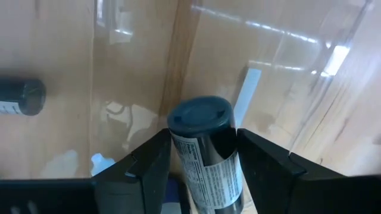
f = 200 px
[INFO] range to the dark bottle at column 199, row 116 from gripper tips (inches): 0.7
